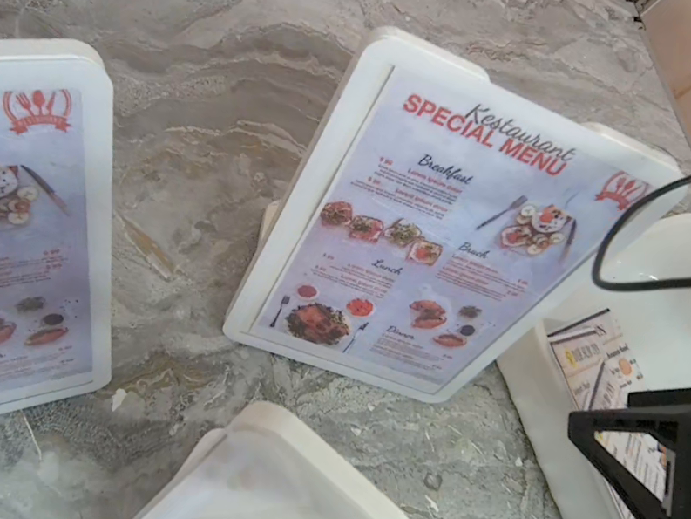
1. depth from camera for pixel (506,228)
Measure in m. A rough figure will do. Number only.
0.30
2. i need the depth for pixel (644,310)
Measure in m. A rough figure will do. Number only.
0.53
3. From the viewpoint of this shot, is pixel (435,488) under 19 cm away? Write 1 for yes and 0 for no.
0
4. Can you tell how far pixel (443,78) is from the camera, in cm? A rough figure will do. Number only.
24
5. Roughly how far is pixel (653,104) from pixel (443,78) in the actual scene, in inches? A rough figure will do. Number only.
20
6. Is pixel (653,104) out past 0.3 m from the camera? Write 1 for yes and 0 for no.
1
